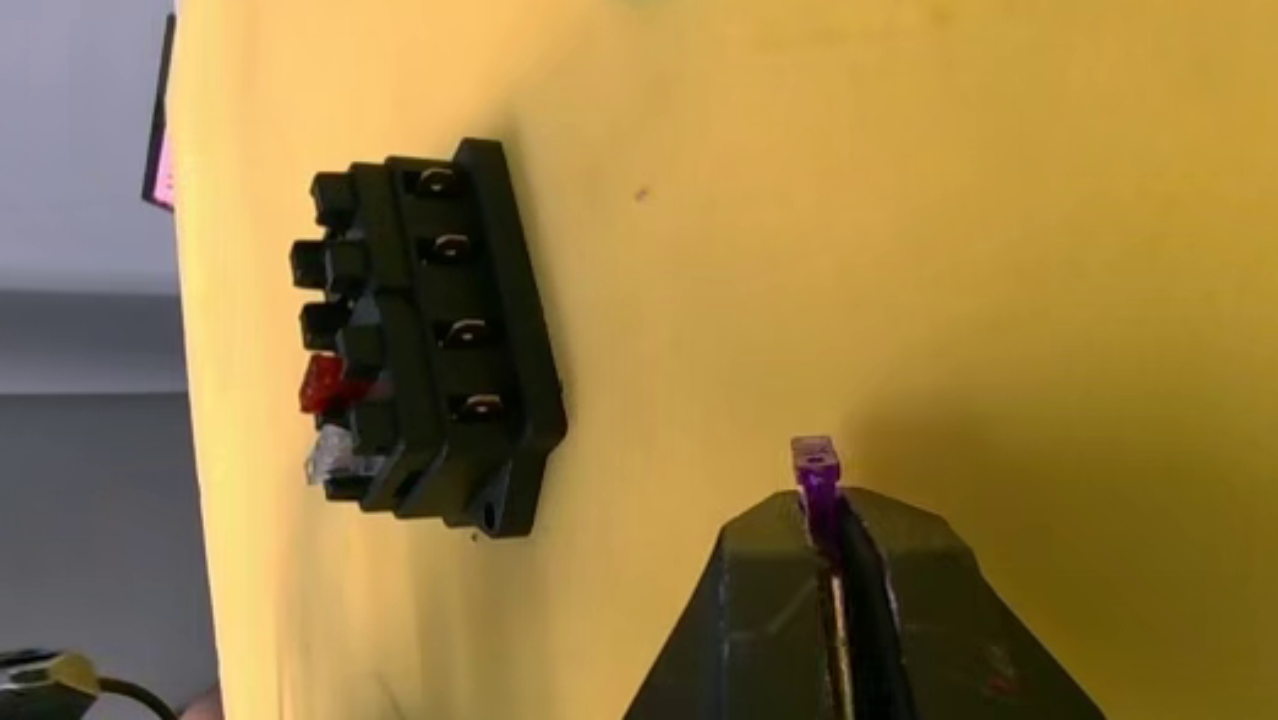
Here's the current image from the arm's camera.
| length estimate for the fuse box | 0.075 m |
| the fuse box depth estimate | 0.175 m |
